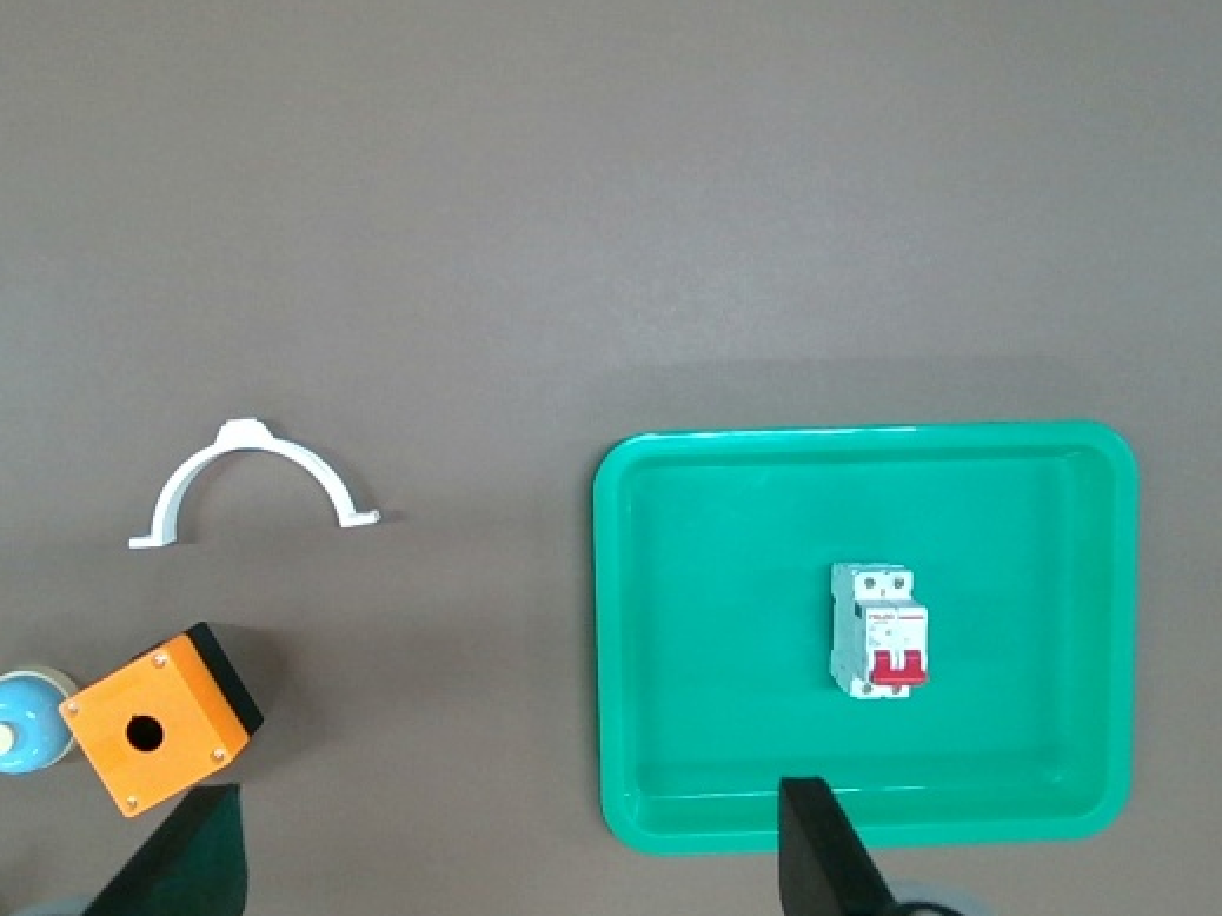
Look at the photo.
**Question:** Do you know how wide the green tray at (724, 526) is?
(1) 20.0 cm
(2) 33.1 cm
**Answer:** 2

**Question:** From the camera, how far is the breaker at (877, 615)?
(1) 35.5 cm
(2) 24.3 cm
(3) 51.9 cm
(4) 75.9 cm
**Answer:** 3

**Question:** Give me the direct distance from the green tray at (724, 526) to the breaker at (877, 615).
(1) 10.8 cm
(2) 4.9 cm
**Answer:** 1

